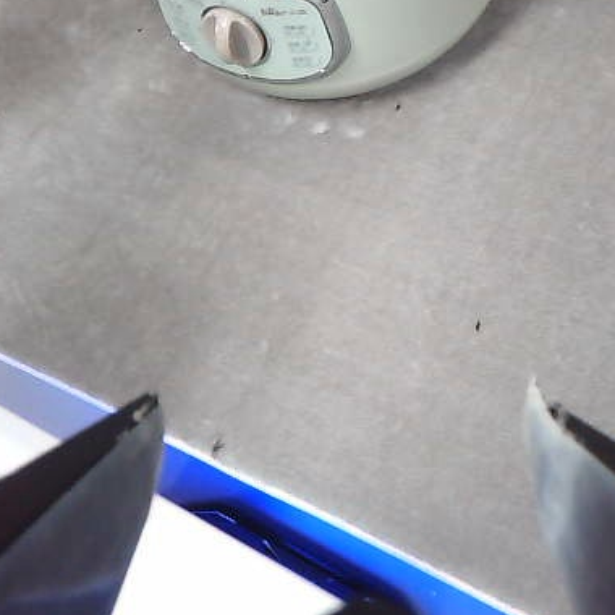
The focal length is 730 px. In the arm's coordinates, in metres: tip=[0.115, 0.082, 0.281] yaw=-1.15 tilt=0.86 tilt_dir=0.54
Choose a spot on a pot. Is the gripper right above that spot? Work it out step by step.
Pot: at (376, 16)
Where the gripper would land: (426, 583)
Error right in the picture ≈ -0.014 m
Error up in the picture ≈ 0.290 m
Picture right, in the arm's axes = (cos(yaw), sin(yaw)) = (cos(-1.15), sin(-1.15)) = (0.408, -0.913)
Picture up, in the arm's axes = (-sin(yaw), cos(yaw)) = (0.913, 0.408)
Move = error right × picture right + error up × picture up = -0.014 × (0.408, -0.913) + 0.290 × (0.913, 0.408) = (0.259, 0.131) m
Goal = tip + move = (0.115, 0.082) + (0.259, 0.131) = (0.374, 0.213) m
Length of the move = √(0.259² + 0.131²) = 0.290 m
Lined up (within 0.02 m)? 0.290 ≥ 0.02, so no
